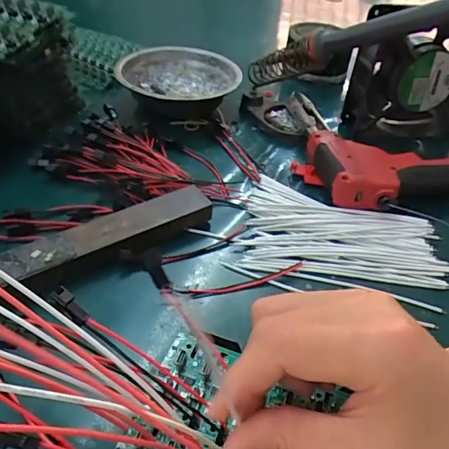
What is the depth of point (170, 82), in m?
0.479
